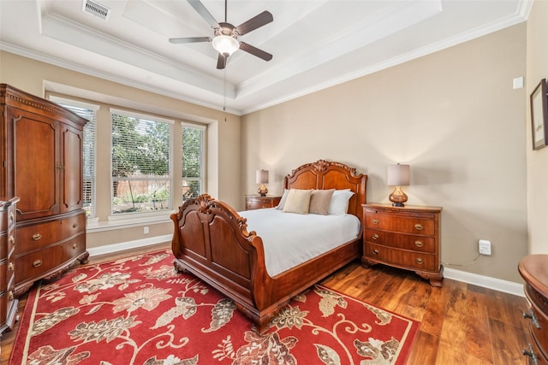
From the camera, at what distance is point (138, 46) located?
11.0 ft

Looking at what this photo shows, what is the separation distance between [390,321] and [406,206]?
156 cm

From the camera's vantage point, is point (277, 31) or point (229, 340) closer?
point (229, 340)

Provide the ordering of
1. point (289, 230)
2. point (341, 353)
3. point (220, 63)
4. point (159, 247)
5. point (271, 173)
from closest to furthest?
point (341, 353) → point (289, 230) → point (220, 63) → point (159, 247) → point (271, 173)

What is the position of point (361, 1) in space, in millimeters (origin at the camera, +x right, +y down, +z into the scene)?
(987, -2042, 2512)

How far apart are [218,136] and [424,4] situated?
415cm

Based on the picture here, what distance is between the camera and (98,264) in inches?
126

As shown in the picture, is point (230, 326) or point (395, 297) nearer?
point (230, 326)

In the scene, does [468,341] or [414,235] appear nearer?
[468,341]

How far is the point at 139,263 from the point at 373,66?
456 cm

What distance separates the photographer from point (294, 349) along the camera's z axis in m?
1.60

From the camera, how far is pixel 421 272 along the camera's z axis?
8.60 feet

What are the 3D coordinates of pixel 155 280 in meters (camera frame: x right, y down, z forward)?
(-1.44, 1.19, 2.70)

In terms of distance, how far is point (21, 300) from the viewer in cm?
226

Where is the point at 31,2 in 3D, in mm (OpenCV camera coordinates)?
(-2372, -1765, 2182)

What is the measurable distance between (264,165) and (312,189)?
1.59 meters

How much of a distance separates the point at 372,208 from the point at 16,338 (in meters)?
3.61

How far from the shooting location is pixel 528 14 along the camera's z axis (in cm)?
226

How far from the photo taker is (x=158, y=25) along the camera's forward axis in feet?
9.77

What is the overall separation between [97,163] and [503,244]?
5.81 m

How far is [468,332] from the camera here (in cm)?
177

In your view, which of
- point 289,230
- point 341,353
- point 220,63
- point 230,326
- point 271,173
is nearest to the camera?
point 341,353

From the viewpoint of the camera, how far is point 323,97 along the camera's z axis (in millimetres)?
4066
